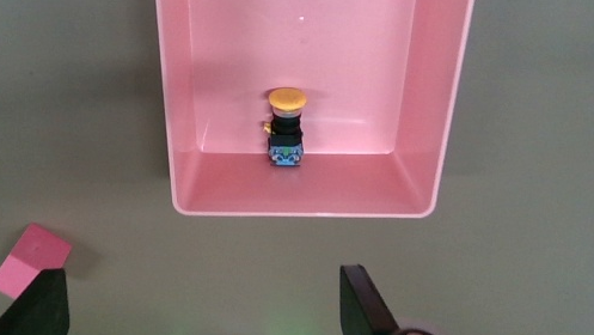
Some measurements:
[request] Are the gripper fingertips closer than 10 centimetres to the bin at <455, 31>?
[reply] No
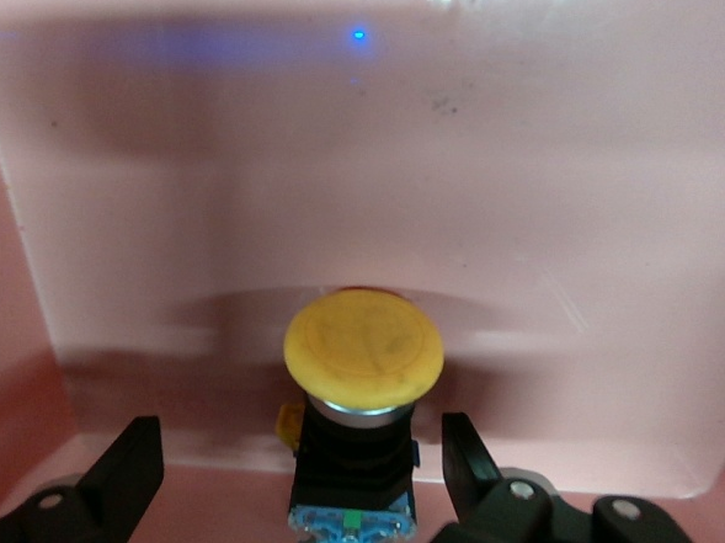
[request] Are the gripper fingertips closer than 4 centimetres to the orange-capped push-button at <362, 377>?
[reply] No
